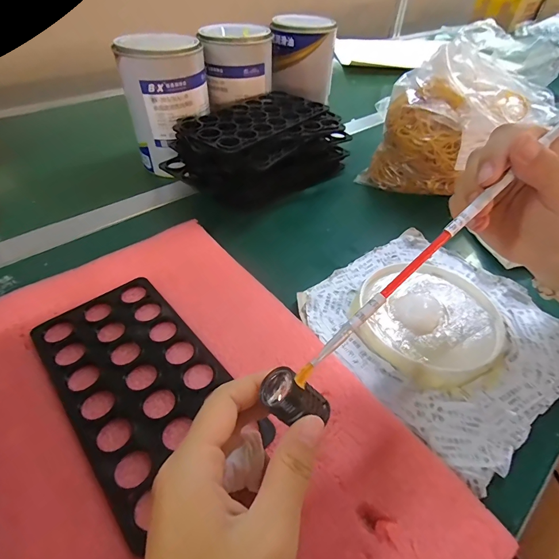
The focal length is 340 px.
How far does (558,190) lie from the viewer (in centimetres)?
19.6

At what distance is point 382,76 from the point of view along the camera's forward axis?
900 millimetres

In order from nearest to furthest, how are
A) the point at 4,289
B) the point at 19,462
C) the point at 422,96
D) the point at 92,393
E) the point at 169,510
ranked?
the point at 169,510 → the point at 19,462 → the point at 92,393 → the point at 4,289 → the point at 422,96

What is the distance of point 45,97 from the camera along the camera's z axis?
1.081 meters

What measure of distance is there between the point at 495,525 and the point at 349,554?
0.086m

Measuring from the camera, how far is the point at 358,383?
0.253 m

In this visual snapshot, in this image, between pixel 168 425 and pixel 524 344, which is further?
pixel 524 344

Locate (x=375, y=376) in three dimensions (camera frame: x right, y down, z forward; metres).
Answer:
(0.076, 0.077, 0.266)

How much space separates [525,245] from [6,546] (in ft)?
1.218

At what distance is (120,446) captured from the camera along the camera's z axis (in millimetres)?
215

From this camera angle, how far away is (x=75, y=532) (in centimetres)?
18.3

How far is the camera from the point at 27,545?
0.589 feet

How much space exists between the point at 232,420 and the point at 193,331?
0.128 metres

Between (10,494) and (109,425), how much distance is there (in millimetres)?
59

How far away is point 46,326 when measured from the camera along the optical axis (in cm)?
27.8

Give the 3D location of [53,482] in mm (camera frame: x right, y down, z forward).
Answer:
(-134, 120, 199)

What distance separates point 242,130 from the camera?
39.4 cm

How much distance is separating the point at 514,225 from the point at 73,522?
0.339m

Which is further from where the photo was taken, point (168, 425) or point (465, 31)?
point (465, 31)

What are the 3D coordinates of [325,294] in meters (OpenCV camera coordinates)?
(0.045, 0.015, 0.327)

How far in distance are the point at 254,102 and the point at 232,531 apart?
1.572 ft

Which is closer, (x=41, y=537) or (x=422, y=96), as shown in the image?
(x=41, y=537)

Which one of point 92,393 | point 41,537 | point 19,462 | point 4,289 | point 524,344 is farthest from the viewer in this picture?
point 4,289
